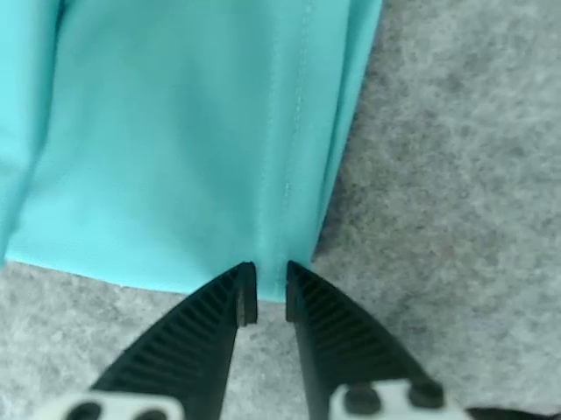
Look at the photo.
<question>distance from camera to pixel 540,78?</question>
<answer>About 4.3 inches.</answer>
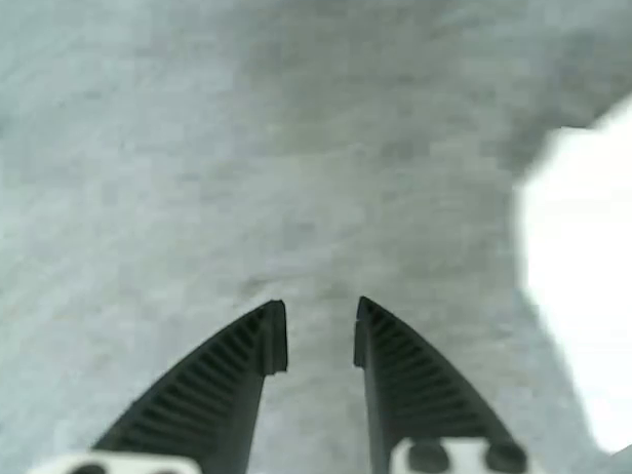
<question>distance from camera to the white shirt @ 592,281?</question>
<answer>About 7.5 inches.</answer>
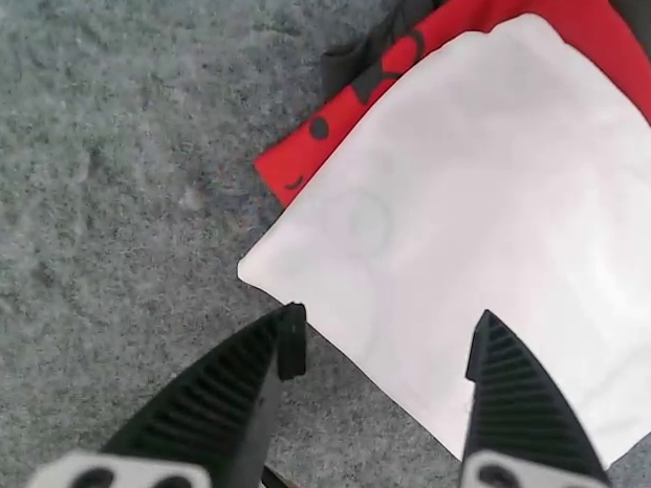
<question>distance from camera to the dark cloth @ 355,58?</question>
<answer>About 7.5 inches.</answer>
